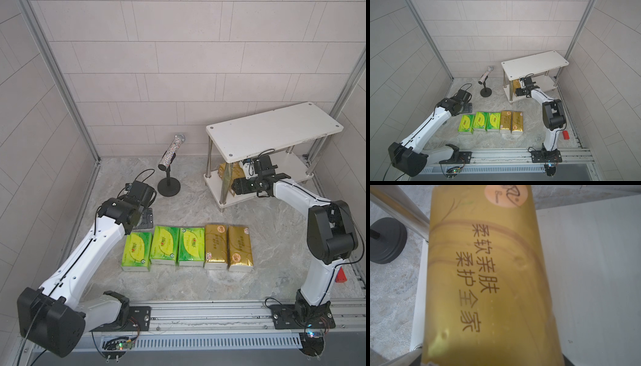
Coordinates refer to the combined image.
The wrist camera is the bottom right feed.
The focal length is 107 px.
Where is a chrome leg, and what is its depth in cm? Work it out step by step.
Location: (392, 203)
Endpoints: (383, 209), (399, 187)
Apparent size = √((399 − 383)² + (209 − 187)²) = 27 px
Actual size ≈ 2.9 cm
Depth = focal length × actual size ÷ apparent size = 107 × 2.9 ÷ 27 = 11.5 cm
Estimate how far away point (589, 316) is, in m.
0.114
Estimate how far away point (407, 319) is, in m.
0.228
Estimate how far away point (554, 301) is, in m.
0.123
